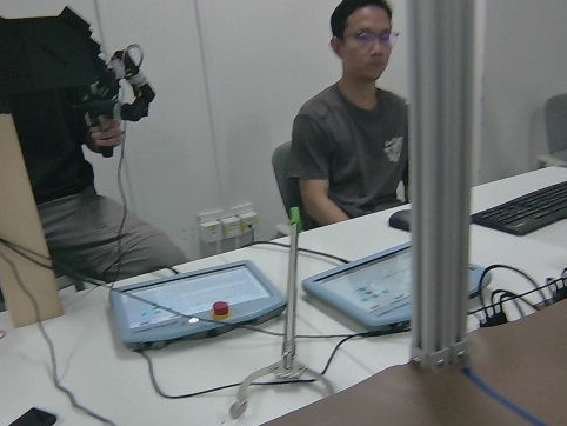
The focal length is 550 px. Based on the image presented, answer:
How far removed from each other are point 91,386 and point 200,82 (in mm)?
1761

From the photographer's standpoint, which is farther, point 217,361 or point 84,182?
point 84,182

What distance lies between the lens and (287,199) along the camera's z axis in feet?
5.965

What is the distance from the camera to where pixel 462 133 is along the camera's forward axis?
0.559 metres

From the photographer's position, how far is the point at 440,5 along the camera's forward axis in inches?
20.49

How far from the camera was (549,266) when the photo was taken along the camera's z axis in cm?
109.7

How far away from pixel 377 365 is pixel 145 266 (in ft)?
2.179

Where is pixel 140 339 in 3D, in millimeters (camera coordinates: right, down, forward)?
(-236, 209, 882)

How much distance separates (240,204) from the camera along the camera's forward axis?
259.8 cm

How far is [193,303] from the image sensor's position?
0.995 meters

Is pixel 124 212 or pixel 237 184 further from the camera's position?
pixel 237 184

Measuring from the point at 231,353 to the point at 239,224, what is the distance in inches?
68.81

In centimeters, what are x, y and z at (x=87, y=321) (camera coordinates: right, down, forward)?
(-36.8, 20.5, 100.2)

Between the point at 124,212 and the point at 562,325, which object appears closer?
the point at 562,325

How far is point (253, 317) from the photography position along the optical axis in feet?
3.067

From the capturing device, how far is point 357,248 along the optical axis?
1242 mm

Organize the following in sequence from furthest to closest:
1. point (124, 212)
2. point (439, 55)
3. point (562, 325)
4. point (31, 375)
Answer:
point (124, 212) → point (31, 375) → point (562, 325) → point (439, 55)

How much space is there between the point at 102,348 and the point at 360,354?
43.2 cm

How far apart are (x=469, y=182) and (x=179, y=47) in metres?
1.929

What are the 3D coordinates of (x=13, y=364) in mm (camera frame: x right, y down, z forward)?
(-451, 252, 879)

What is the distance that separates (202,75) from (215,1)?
303 millimetres

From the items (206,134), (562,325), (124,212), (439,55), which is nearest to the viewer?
(439,55)

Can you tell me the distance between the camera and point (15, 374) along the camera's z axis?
0.848 meters
